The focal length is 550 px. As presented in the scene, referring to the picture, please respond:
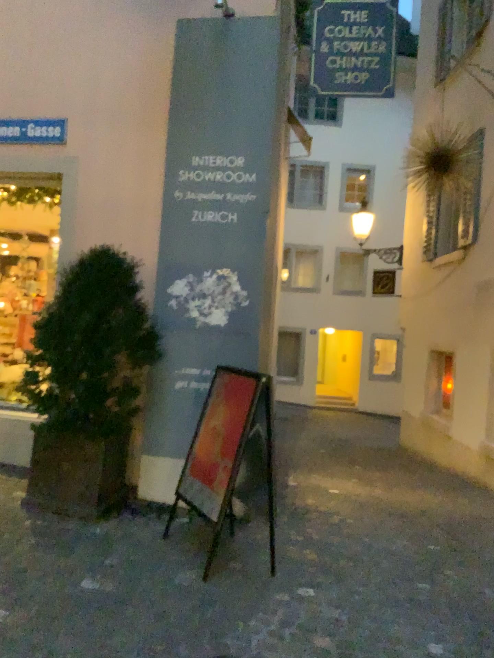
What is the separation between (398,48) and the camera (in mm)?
4578

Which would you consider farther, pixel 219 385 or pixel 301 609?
pixel 219 385

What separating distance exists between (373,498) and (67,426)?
2882 millimetres

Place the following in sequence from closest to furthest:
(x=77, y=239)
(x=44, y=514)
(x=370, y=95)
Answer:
(x=44, y=514) < (x=77, y=239) < (x=370, y=95)

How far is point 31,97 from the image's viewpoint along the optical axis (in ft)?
14.8

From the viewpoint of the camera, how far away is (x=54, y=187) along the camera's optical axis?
14.9 ft

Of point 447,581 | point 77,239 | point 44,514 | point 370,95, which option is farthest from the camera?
point 370,95

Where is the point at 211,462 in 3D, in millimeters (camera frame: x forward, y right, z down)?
(3234, -206, 829)

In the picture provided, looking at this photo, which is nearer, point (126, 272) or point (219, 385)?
point (219, 385)

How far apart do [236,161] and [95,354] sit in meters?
1.82

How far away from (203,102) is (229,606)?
3.48 m

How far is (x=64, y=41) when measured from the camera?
4449 mm

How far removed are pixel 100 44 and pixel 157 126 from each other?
82cm

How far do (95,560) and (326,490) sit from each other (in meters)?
2.61

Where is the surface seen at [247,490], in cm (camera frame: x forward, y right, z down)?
(328, 1, 101)

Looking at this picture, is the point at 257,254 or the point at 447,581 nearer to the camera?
the point at 447,581

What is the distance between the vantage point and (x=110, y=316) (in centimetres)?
369

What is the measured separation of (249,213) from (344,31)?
70.4 inches

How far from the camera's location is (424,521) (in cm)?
454

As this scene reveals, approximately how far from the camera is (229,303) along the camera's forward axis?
4.17 metres

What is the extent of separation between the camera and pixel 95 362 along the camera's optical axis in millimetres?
3520

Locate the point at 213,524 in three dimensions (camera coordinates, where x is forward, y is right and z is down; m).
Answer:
(3.10, -0.18, 1.14)

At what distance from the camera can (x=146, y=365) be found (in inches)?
155
